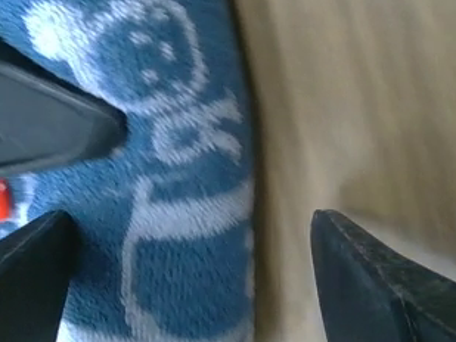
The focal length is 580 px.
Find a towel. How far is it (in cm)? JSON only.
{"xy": [123, 11], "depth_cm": 12.7}
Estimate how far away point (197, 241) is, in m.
0.14
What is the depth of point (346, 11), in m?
0.14
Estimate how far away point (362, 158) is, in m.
0.15
